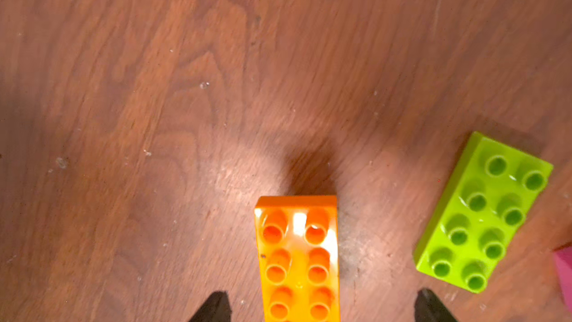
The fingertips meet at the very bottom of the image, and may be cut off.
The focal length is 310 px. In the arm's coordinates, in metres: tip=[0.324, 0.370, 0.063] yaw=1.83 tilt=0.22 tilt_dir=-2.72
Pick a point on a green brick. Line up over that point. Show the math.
Green brick: pixel (483, 213)
Where the gripper would land: (330, 266)
Error right in the picture ≈ 0.064 m
Error up in the picture ≈ 0.012 m
Picture right, in the arm's axes = (cos(yaw), sin(yaw)) = (cos(1.83), sin(1.83)) = (-0.256, 0.967)
Picture up, in the arm's axes = (-sin(yaw), cos(yaw)) = (-0.967, -0.256)
Move = error right · picture right + error up · picture up = 0.064 · (-0.256, 0.967) + 0.012 · (-0.967, -0.256) = (-0.028, 0.059) m
Goal = tip + move = (0.324, 0.370) + (-0.028, 0.059) = (0.296, 0.429) m
Length of the move = √((-0.028)² + 0.059²) = 0.065 m
Already lined up (within 0.02 m)? 0.065 ≥ 0.02, so no
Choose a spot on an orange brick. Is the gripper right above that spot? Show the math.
Orange brick: pixel (299, 274)
Where the gripper would land: (330, 266)
Error right in the picture ≈ -0.013 m
Error up in the picture ≈ -0.006 m
Picture right, in the arm's axes = (cos(yaw), sin(yaw)) = (cos(1.83), sin(1.83)) = (-0.256, 0.967)
Picture up, in the arm's axes = (-sin(yaw), cos(yaw)) = (-0.967, -0.256)
Move = error right · picture right + error up · picture up = -0.013 · (-0.256, 0.967) + (-0.006) · (-0.967, -0.256) = (0.009, -0.011) m
Goal = tip + move = (0.324, 0.370) + (0.009, -0.011) = (0.333, 0.359) m
Length of the move = √(0.009² + (-0.011)²) = 0.014 m
Lined up (within 0.02 m)? 0.014 < 0.02, so yes
